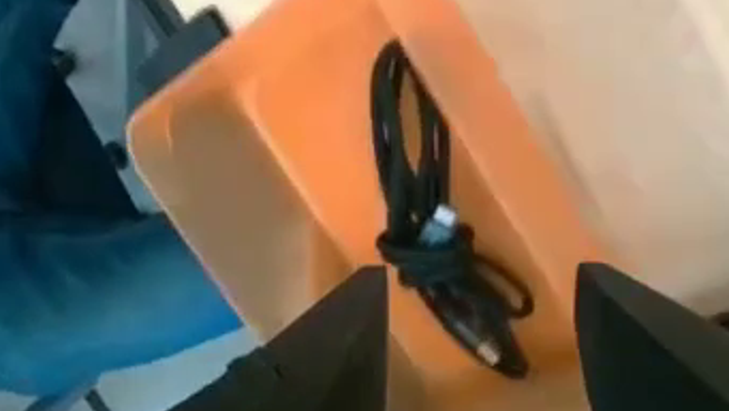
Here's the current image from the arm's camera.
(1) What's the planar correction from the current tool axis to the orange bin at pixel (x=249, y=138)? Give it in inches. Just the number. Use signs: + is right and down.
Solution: -3.3, 1.6
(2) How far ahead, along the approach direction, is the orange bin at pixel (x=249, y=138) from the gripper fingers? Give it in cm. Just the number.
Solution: 20.0
